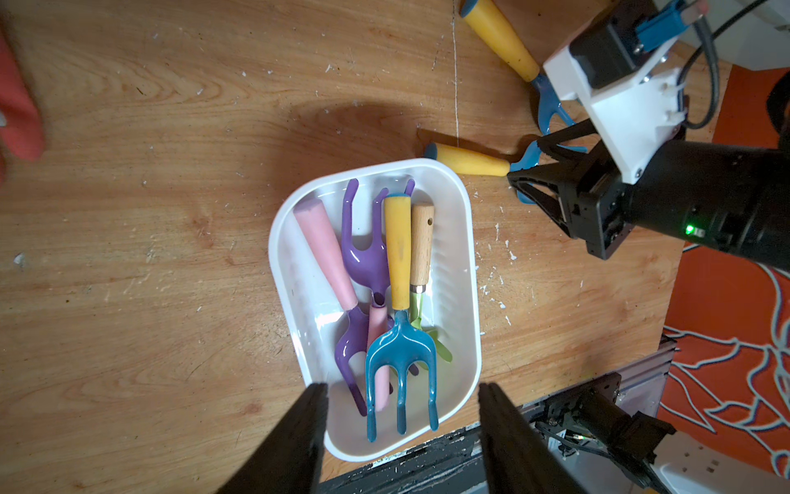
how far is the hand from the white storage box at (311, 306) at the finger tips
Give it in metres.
The fingertips are 0.19 m from the white storage box.
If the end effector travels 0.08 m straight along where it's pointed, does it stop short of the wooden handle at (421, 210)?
Yes.
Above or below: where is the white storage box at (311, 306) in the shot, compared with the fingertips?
The white storage box at (311, 306) appears above the fingertips in the shot.
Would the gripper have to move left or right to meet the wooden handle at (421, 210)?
I'd say right.
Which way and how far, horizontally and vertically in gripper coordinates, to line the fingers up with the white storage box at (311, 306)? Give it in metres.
In the tool frame, pointing the fingers straight at the white storage box at (311, 306) calls for a shift of 0.08 m left and 0.09 m down.
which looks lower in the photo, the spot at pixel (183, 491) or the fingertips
The spot at pixel (183, 491) is lower in the photo.
